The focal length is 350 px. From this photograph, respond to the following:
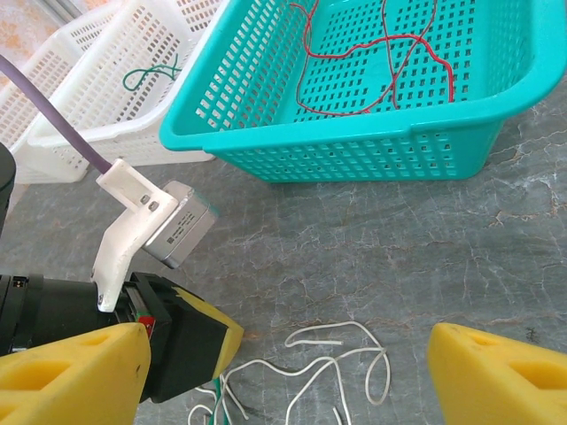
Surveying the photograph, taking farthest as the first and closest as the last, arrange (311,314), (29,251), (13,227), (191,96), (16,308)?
(13,227), (29,251), (191,96), (311,314), (16,308)

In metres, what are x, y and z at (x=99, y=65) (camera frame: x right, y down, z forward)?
(-0.269, -0.208, 0.493)

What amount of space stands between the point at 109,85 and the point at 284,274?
1.343 feet

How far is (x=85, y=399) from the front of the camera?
6.7 cm

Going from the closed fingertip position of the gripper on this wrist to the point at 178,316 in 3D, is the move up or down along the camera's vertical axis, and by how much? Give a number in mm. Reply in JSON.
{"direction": "down", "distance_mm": 26}

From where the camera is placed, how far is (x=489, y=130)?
183 millimetres

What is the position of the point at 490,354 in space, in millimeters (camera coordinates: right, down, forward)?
(43, 30, 72)

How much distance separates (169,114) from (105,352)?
0.241 m

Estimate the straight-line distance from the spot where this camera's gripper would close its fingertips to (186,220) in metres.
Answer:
0.109

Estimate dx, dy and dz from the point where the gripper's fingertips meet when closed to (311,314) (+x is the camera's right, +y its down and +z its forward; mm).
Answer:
(17, 42, 161)

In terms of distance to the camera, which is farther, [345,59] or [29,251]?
[29,251]

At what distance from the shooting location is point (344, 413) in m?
0.212

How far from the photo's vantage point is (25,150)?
43.7cm

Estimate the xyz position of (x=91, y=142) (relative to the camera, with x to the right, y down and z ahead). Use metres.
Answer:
(-0.208, -0.072, 0.367)

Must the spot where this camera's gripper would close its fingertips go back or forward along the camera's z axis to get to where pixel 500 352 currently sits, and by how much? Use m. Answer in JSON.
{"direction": "back", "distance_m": 0.020}

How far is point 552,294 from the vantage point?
0.639ft

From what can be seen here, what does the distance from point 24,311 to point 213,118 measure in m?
0.204

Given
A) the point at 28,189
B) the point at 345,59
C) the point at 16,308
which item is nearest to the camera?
the point at 16,308

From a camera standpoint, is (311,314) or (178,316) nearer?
(178,316)

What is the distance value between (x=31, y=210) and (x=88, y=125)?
0.207 meters

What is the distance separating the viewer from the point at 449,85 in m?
0.296

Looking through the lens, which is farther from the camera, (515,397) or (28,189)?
(28,189)

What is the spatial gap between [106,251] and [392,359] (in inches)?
7.09

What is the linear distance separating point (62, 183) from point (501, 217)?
0.610m

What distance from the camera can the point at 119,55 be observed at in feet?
1.688

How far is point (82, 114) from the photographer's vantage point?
0.469m

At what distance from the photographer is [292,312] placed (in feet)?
0.858
